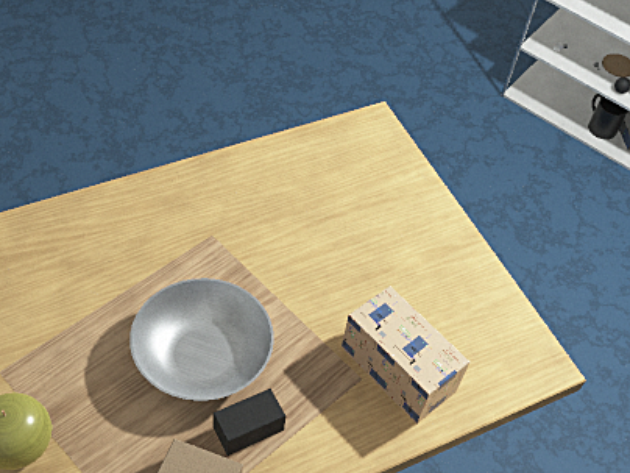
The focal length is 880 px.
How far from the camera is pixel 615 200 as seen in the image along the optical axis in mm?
2379

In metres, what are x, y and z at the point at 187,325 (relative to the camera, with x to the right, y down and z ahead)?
(-0.154, 0.108, 1.062)

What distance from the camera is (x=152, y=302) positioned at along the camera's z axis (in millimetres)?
1036

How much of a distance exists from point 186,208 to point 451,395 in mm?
429

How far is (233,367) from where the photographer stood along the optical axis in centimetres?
103.2

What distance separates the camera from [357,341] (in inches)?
40.32

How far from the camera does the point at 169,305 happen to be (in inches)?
41.48

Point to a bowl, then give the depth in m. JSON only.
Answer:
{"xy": [201, 339], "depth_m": 1.053}

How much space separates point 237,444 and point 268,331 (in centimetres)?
13.9

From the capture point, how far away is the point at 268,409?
96.5cm

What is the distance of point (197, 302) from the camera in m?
1.066

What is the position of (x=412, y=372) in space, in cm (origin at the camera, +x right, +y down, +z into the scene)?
(10.8, 15.1, 97.0)

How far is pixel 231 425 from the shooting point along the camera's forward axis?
949 mm
